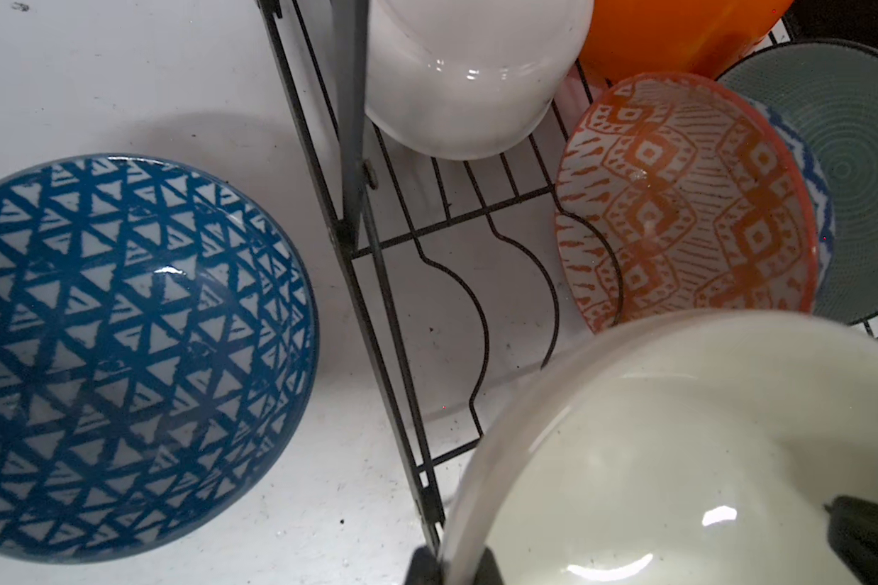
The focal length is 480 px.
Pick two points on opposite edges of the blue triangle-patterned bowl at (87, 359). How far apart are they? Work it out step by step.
True size ≈ 11.6 cm
Edges: (2, 179), (180, 536)
Apparent size = √((180 - 2)² + (536 - 179)²) = 399 px
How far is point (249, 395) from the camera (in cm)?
18.9
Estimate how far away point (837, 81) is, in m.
0.19
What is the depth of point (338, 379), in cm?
22.4
